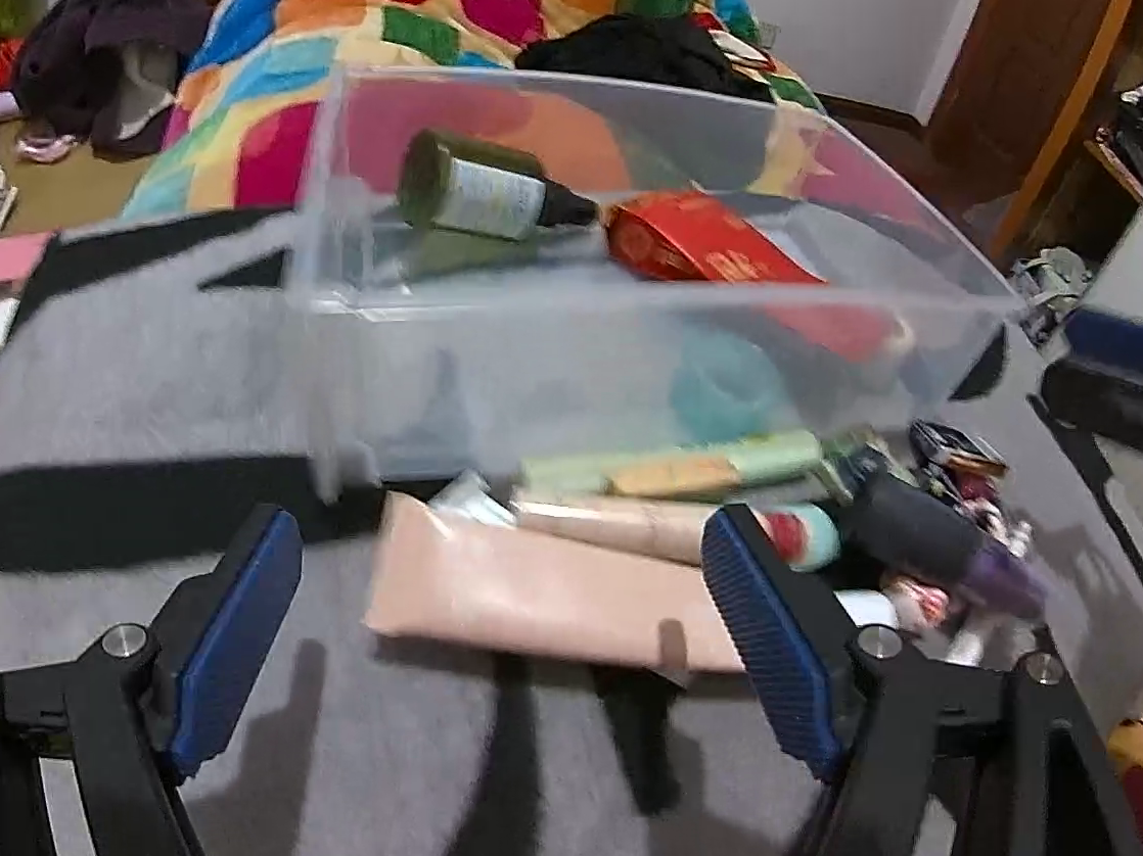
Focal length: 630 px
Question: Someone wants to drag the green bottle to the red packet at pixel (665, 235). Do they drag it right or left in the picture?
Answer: right

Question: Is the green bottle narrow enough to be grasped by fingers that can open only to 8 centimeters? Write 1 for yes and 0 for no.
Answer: 1

